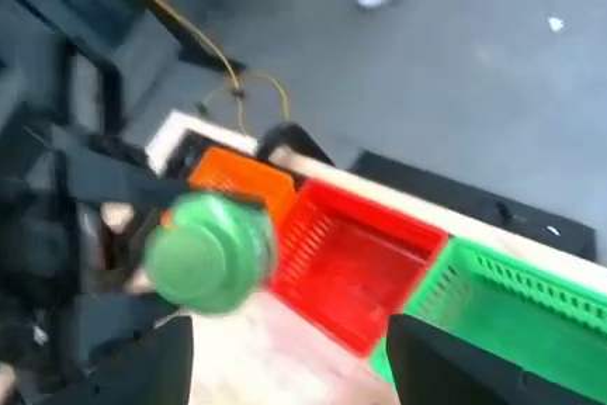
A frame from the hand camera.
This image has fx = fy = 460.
[INFO] TCP to the green bin at pixel x=606, y=350 along tool axis: 152 millimetres
[INFO] the stubby green plastic bottle at pixel x=210, y=252 forward distance from tips along the tool axis: 25 millimetres
[INFO] planar fingertip move to the stubby green plastic bottle at pixel x=210, y=252: left 23 millimetres and up 10 millimetres
[INFO] TCP correction for the green bin at pixel x=606, y=350: right 214 millimetres and down 104 millimetres
